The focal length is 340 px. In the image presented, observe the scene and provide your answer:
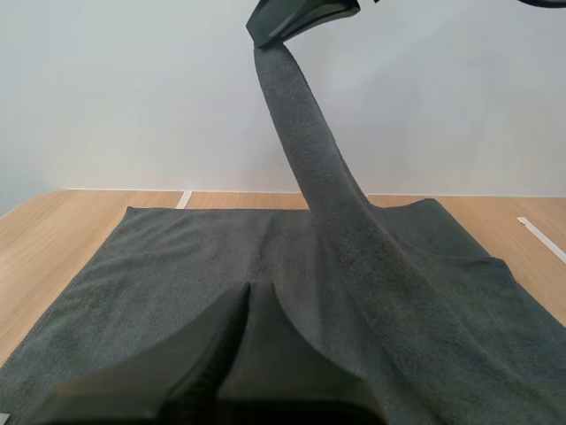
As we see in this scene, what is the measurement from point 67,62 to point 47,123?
91 millimetres

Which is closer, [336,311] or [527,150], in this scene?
[336,311]

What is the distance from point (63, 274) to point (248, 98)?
0.281 metres

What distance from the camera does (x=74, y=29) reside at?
0.390m

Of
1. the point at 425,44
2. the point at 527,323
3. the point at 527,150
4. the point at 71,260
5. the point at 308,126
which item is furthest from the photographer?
the point at 527,150

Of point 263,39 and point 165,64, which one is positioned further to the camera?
point 165,64

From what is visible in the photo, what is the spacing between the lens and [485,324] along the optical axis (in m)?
0.281

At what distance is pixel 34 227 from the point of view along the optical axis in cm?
40.9

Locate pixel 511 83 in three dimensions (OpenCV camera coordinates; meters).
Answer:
(0.271, -0.154, 0.414)

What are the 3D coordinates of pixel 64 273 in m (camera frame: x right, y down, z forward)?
(-0.223, 0.063, 0.338)

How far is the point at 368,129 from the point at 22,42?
42.6 centimetres

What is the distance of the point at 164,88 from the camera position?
0.423 meters

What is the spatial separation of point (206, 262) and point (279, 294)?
0.088 meters

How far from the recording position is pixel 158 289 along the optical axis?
0.318 meters

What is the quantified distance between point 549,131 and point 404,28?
0.788 ft

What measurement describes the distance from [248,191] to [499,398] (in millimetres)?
367

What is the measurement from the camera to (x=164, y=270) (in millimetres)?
340

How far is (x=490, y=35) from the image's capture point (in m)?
0.388

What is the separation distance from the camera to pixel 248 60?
405mm

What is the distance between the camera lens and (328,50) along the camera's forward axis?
0.399 metres

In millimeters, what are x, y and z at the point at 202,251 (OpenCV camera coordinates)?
(-92, 44, 368)

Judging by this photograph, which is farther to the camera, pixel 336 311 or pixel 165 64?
pixel 165 64

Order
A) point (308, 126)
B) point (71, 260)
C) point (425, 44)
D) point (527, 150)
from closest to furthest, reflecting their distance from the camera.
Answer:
point (308, 126), point (71, 260), point (425, 44), point (527, 150)
